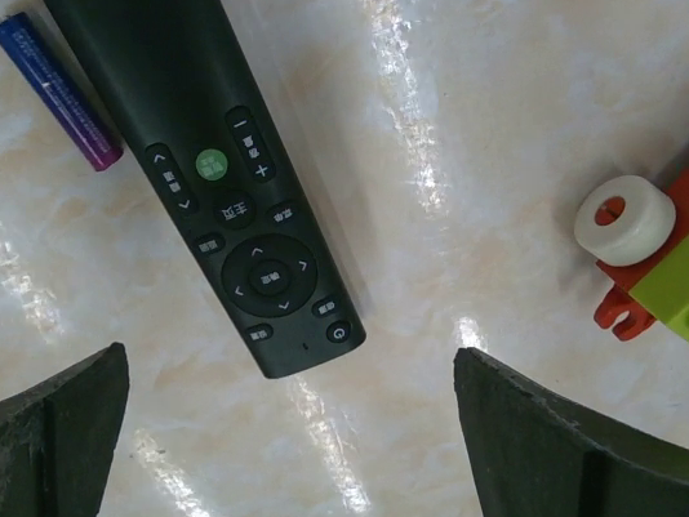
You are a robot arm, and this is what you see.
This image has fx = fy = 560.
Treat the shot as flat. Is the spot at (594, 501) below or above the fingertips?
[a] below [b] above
[a] below
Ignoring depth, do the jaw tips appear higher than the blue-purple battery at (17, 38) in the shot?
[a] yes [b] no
[b] no
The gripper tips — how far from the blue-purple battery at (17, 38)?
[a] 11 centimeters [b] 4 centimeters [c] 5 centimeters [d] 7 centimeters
[a] 11 centimeters
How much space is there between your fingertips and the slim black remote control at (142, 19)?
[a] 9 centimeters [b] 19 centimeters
[a] 9 centimeters
